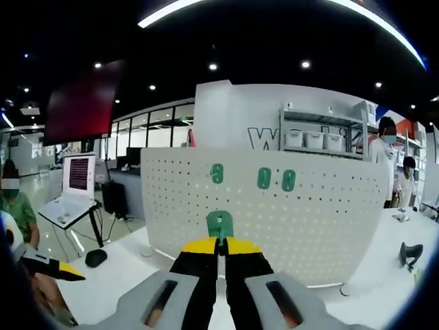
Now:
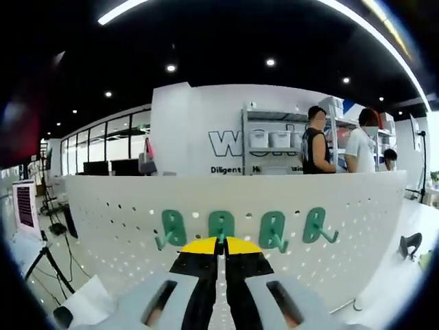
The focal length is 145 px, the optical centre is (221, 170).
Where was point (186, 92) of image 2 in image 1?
[228, 89]
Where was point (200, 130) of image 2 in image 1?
[240, 125]
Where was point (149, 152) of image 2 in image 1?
[192, 142]
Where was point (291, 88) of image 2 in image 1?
[326, 90]
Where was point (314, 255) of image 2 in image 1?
[291, 201]
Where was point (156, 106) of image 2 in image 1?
[199, 101]
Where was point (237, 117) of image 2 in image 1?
[275, 116]
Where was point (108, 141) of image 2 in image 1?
[150, 130]
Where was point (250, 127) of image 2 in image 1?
[287, 126]
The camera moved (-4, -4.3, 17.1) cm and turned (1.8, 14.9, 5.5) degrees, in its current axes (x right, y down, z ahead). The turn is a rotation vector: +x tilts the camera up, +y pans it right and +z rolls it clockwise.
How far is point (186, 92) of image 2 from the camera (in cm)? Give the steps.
In image 1: (228, 89)
Lens distortion: too large to triangulate
Estimated depth ≈ 233.3 cm
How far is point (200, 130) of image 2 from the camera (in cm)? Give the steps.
In image 1: (240, 125)
Lens distortion: small
Corrected for the turn = (240, 125) rotated by (-1.8, -14.9, -5.5) degrees = (198, 130)
Parallax in x = 198 - 200 = -2 px, too small to triangulate
Estimated depth ≈ 250.2 cm
